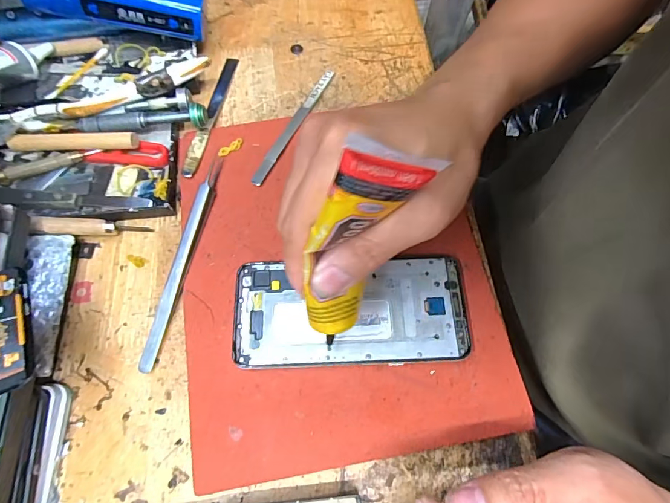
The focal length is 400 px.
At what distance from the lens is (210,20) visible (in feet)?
1.22

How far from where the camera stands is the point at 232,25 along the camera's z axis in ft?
1.21

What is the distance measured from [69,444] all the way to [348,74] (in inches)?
13.26

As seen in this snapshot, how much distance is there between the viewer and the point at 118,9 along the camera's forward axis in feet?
1.01

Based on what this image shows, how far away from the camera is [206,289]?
0.893 feet

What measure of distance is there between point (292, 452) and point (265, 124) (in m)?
0.24

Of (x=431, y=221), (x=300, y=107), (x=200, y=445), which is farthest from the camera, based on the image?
(x=300, y=107)

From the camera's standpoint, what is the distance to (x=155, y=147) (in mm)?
306

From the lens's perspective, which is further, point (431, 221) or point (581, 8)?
point (581, 8)

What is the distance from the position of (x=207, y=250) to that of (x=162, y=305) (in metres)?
0.05

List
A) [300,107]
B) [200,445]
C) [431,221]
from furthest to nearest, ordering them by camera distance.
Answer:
[300,107], [200,445], [431,221]

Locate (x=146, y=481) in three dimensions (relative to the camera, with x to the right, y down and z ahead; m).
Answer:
(-0.109, 0.133, 0.233)

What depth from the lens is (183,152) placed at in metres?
0.31

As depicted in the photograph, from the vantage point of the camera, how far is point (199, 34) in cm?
33.0

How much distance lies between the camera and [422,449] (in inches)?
9.41

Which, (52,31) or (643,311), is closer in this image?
(643,311)

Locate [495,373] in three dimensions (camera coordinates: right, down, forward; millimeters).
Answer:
(100, 76, 250)

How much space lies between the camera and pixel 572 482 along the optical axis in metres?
0.17

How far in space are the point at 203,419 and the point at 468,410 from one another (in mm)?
160

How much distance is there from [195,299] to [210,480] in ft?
0.36

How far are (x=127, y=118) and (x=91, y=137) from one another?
0.098ft

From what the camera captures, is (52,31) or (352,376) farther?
(52,31)

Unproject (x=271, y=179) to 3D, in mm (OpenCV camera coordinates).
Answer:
(-48, -54, 301)
